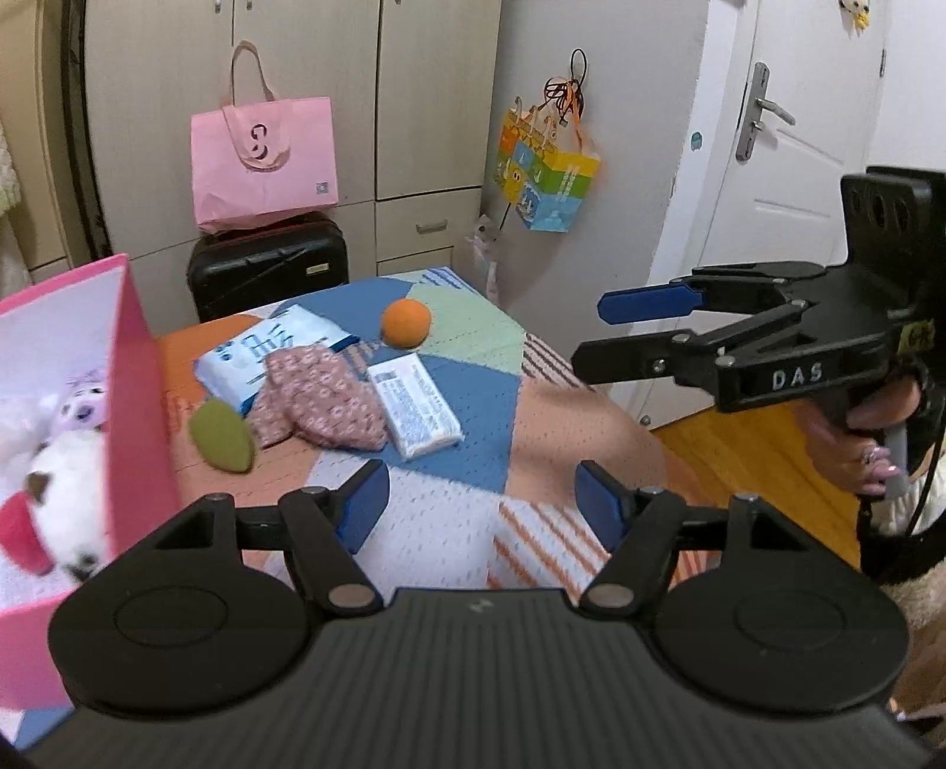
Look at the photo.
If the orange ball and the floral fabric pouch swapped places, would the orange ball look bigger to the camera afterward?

yes

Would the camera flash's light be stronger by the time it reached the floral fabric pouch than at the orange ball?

yes

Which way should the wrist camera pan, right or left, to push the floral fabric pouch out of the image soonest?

right

